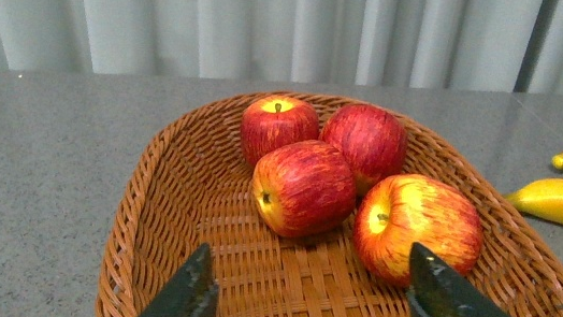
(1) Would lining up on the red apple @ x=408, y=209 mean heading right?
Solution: yes
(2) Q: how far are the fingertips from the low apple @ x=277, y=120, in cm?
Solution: 24.1
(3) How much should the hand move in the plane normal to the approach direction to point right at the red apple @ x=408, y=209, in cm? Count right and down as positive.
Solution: [7.1, 7.8]
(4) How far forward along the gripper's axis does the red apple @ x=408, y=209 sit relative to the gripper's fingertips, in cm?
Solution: 11.5
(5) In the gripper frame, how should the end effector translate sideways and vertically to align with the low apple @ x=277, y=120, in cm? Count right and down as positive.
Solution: [0.1, 7.6]
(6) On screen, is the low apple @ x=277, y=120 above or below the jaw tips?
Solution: above
